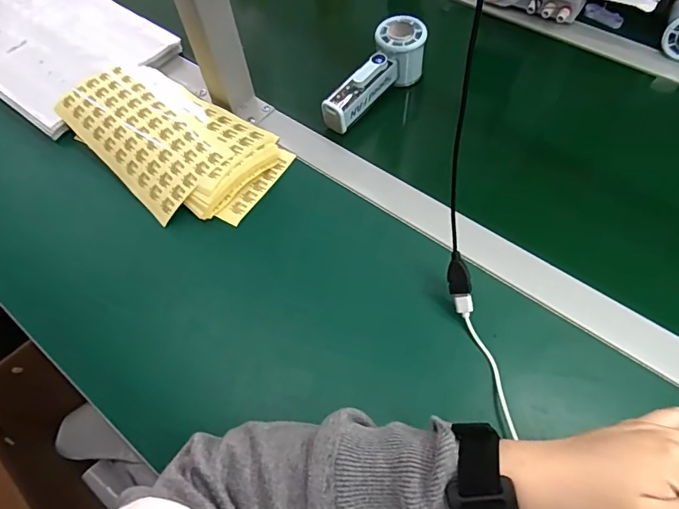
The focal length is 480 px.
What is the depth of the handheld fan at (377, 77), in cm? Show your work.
Opposite edges: (421, 20), (338, 134)
Real size ≈ 15.8 cm
Size in pixels = √((421 - 338)² + (134 - 20)²) = 141 px
Depth = focal length · real size / size in pixels = 480 · 15.8 / 141 = 53.8 cm
